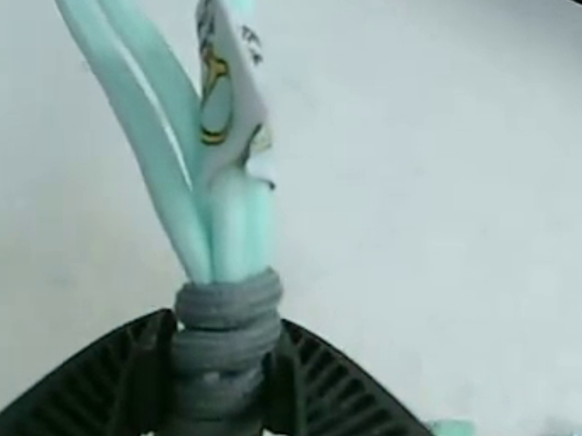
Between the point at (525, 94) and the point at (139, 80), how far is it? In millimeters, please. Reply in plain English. They're about 354 mm apart.
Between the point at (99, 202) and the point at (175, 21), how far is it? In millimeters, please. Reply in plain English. They're about 127 mm apart.
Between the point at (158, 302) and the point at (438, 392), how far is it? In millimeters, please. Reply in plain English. They're about 143 mm apart.
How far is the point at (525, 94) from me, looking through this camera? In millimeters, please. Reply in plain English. 445 mm.
